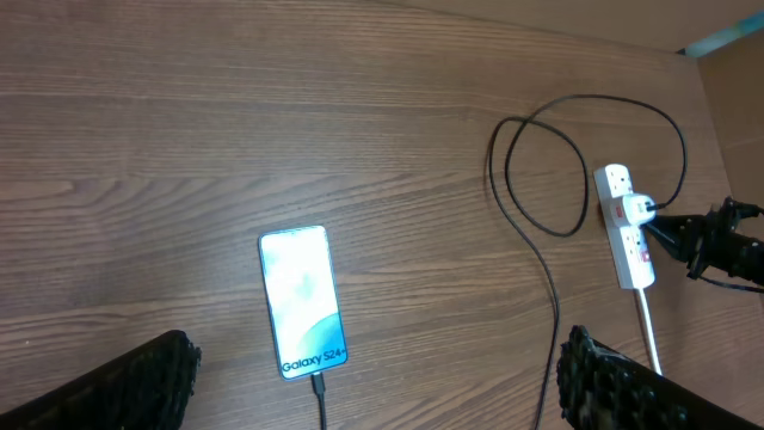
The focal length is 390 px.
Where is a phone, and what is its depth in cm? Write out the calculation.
Position in the image: (299, 275)
Edges: (290, 230), (315, 371)
Span in pixels = sqrt((315 - 290)**2 + (371 - 230)**2) = 143 px
Actual span ~ 15.6 cm
Distance = focal length * actual span / span in pixels = 390 * 15.6 / 143 = 42.5 cm
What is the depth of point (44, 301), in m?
0.348
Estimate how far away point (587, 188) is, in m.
0.649
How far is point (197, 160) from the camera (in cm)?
41.9
